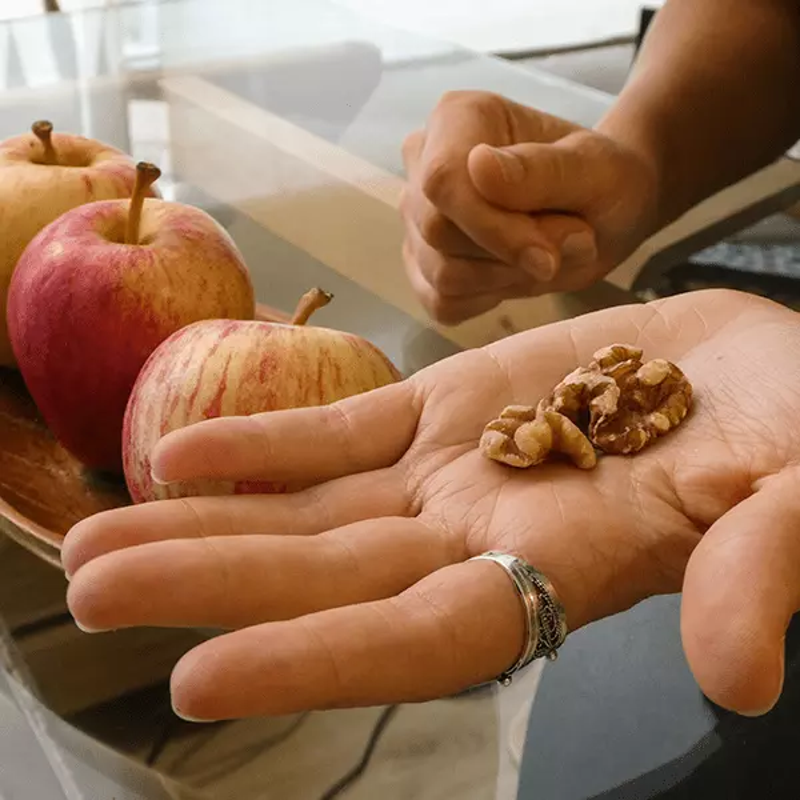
How far does the apple located at [115, 307] lie from the point of view of this shot (millimetres)? Roughly is fine. Digits only. Answer: 378
What is the depth value of point [514, 608] (millimetres)? Roughly is fine. Digits only. Answer: 294
Between the shelled walnut and the silver ring, which is nearer the lens? Answer: silver ring
What's the depth of point [618, 531] in this frame (millimetres)? Roughly is fine. Digits only. Answer: 314
Depth reading at point [626, 454] (millimetres)? Roughly is fine. Digits only. Answer: 337
